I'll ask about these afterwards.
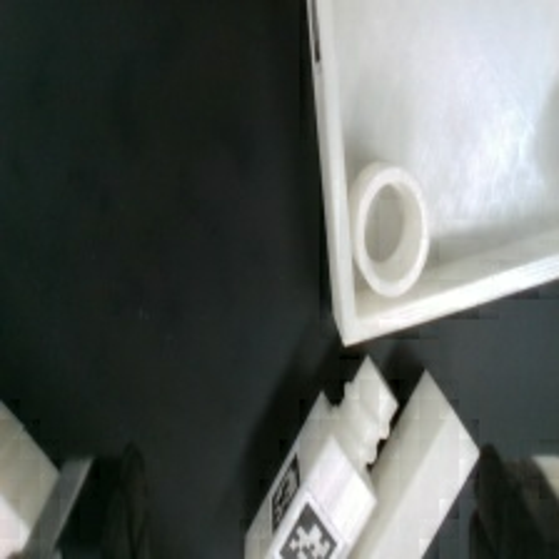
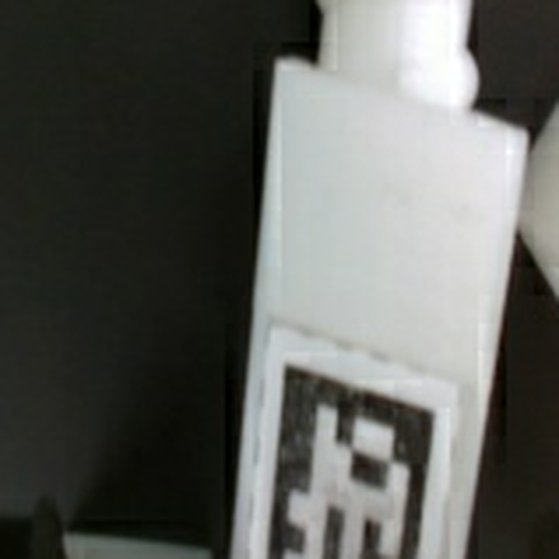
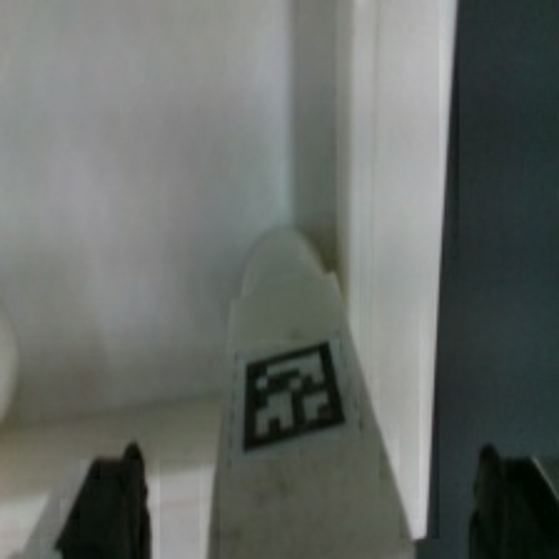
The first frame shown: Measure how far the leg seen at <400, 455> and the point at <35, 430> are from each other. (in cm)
about 18.5 cm
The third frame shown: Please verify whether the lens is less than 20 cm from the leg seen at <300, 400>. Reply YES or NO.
YES
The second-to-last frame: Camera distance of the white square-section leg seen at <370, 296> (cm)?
about 7.1 cm
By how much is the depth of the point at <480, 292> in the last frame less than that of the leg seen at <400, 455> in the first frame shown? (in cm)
4.4 cm
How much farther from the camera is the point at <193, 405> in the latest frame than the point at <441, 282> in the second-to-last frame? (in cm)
7.9 cm
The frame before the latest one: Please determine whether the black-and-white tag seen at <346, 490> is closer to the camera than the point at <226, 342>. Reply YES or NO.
YES
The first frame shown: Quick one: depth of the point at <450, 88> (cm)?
about 19.4 cm
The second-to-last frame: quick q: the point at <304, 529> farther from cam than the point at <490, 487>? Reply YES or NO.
NO
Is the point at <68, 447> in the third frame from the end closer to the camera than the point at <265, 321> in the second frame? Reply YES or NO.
NO
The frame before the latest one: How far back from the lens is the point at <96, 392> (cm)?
about 10.8 cm
